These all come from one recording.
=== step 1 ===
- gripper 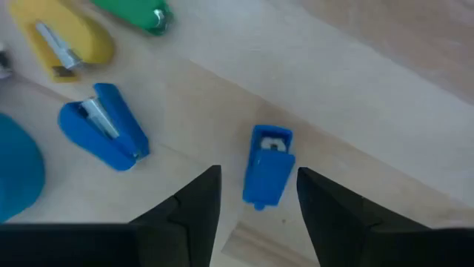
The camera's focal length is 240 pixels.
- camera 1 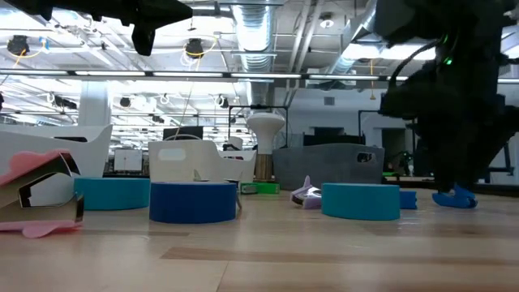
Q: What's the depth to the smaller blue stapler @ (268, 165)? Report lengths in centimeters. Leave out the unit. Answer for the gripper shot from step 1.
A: 9.9
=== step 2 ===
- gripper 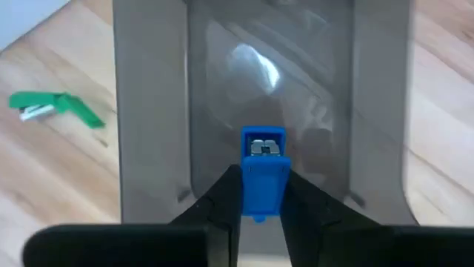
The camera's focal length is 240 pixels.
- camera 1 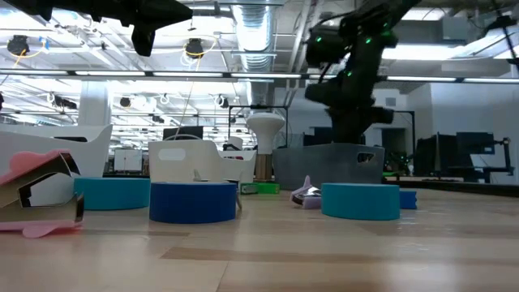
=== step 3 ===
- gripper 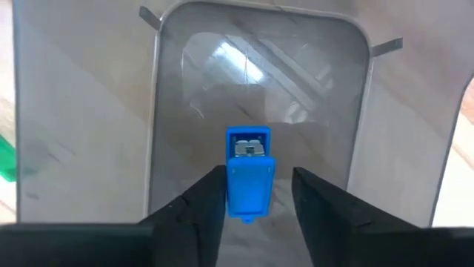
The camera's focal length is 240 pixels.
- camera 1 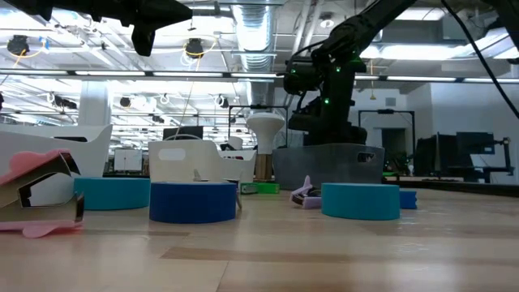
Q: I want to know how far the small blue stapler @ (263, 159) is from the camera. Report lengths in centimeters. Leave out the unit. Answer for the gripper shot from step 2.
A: 8.5
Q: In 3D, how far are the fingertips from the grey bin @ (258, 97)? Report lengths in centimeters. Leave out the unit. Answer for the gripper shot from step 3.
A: 5.1
